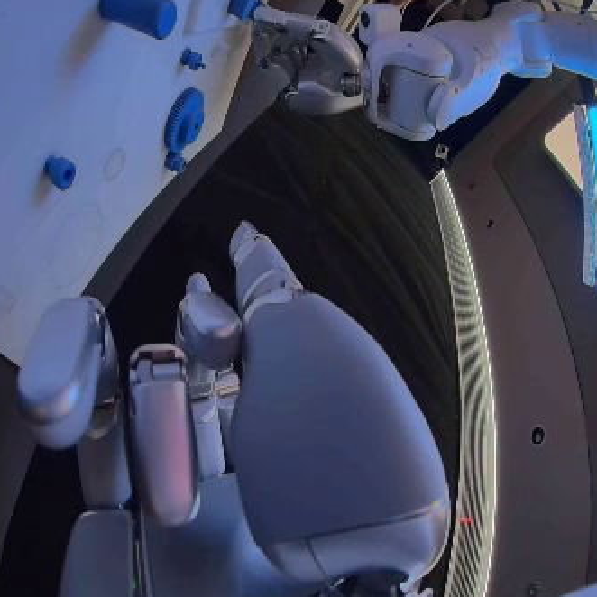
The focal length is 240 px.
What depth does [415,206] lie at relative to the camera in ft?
6.610

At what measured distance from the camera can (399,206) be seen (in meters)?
1.688

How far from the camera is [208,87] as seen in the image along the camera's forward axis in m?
0.240

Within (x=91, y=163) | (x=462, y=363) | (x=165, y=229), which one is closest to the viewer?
(x=91, y=163)

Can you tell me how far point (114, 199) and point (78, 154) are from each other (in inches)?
2.88

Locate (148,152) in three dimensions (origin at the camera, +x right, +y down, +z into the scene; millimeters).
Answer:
(-141, -119, 194)

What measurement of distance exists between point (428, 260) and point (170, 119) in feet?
6.367

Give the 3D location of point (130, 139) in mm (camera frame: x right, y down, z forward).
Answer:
(-133, -109, 155)

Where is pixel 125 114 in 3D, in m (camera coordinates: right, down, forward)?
(-0.121, -0.113, 0.131)

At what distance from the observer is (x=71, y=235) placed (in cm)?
12.9

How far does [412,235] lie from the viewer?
167.6 cm

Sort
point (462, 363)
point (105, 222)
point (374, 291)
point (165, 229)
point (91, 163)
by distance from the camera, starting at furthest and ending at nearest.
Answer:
point (462, 363) → point (374, 291) → point (165, 229) → point (105, 222) → point (91, 163)

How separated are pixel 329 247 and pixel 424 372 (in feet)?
2.573

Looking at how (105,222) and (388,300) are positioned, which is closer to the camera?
(105,222)

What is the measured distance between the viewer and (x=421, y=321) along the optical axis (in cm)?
132.7

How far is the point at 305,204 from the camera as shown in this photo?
88.1cm

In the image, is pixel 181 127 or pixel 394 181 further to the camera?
pixel 394 181

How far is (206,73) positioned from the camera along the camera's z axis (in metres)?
0.216

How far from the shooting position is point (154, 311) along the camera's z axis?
1.075 ft

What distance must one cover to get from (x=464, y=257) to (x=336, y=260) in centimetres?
176.1

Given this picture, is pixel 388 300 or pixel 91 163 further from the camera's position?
pixel 388 300

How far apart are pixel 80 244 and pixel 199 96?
16.8cm

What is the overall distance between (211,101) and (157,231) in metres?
0.189
